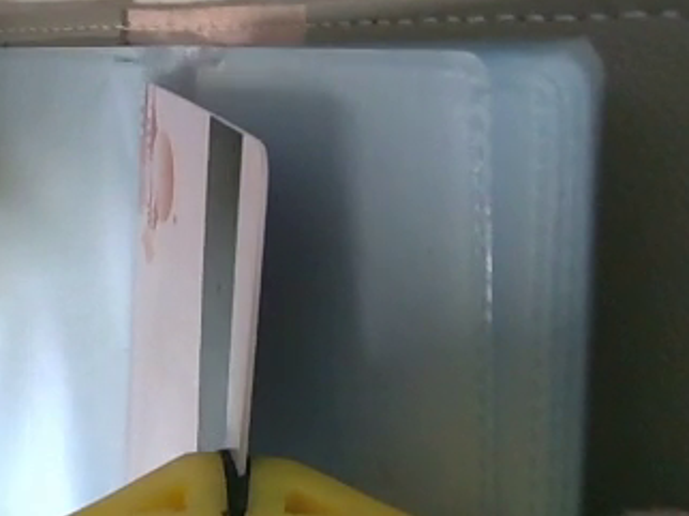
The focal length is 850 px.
Using depth, how far is the point at <589, 290> from the credit card at <197, 285>? In mm, please. A rough figure will do.
47
Estimate depth: the credit card at <197, 285>. In mm, please. A rough figure will do.
108
i need the depth for the point at <548, 354>
In mm, please. A rough figure will do.
99
